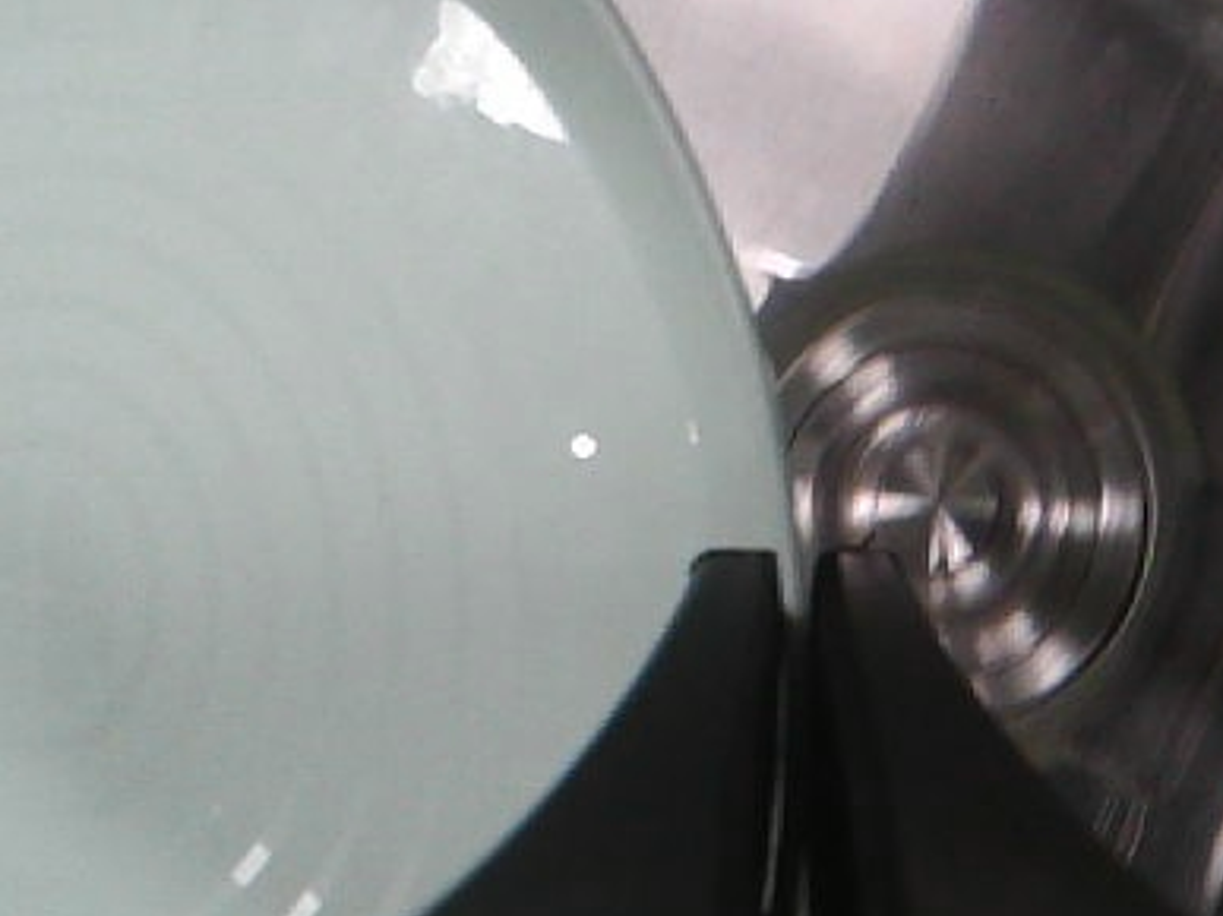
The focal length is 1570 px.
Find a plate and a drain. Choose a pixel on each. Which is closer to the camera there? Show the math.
Plate: pixel (279, 390), depth: about 14.8 cm
Drain: pixel (987, 434), depth: about 40.4 cm
Depths: 14.8 < 40.4
Answer: plate
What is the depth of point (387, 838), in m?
0.144
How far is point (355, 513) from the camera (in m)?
0.145
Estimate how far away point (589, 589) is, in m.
0.140
